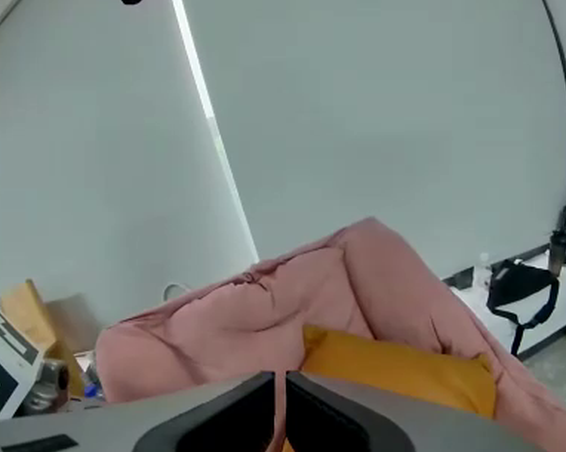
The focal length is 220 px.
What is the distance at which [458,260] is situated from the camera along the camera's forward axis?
767mm

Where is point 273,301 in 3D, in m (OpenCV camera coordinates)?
(-0.017, 0.133, 0.380)

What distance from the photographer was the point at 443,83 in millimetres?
626

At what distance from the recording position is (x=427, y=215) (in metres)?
0.726

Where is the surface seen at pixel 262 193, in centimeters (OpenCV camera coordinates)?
(-6.2, -10.2, 69.8)

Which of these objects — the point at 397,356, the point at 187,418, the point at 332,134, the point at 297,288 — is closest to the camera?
the point at 187,418

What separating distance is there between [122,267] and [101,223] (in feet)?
0.669

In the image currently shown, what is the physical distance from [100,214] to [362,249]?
3.159 feet

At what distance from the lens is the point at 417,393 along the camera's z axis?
0.767ft

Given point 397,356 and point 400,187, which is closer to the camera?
point 397,356

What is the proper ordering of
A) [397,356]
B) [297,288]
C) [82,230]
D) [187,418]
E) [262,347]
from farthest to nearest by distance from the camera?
[82,230] > [297,288] > [262,347] > [397,356] > [187,418]

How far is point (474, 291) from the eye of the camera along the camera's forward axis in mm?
698

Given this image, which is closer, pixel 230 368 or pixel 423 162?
pixel 230 368

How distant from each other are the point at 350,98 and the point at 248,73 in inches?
12.39

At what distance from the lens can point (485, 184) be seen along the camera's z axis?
703 mm

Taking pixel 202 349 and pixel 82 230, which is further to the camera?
pixel 82 230

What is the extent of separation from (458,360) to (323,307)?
0.872 ft

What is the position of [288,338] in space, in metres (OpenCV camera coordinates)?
(0.009, 0.204, 0.373)

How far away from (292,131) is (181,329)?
23.56 inches

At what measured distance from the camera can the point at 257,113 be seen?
64.8cm

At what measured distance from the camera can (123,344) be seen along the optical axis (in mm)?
283

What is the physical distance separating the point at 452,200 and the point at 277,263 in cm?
70.9

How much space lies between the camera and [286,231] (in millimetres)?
726
